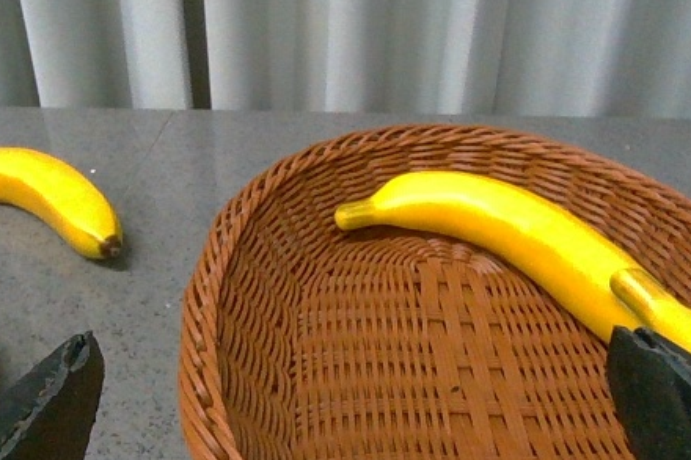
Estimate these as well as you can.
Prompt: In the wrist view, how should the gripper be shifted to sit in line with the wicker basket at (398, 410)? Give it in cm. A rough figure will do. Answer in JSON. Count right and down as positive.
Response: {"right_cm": 4, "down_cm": 15}

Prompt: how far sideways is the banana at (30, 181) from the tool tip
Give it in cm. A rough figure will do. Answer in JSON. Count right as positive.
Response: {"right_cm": -18}

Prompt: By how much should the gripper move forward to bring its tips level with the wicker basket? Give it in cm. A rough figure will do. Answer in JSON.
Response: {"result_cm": 12}

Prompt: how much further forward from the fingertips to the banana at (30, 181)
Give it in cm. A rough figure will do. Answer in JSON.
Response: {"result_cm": 30}

